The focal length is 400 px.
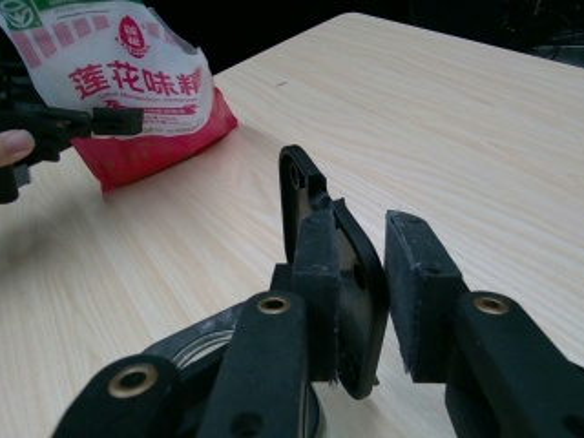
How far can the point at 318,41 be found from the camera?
0.584 m

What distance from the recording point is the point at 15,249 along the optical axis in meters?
0.398

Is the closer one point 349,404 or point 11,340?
point 349,404

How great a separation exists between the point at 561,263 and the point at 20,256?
17.88 inches

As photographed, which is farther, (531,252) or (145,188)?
(145,188)

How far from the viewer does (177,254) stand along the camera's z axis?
13.49 inches

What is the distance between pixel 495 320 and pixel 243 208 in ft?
1.014

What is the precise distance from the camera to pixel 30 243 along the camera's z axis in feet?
1.310

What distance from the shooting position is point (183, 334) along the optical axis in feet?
0.607

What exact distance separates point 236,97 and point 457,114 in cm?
27.3

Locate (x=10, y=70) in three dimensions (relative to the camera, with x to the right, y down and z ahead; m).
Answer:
(-0.200, -0.107, 0.300)

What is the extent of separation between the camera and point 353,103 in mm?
447

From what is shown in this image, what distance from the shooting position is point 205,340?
18.2 centimetres

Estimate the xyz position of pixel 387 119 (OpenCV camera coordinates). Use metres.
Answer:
(0.101, -0.105, 0.410)

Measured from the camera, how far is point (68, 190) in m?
0.450

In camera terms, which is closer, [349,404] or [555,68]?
[349,404]

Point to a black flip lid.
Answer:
[342,274]

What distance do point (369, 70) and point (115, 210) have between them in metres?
0.334
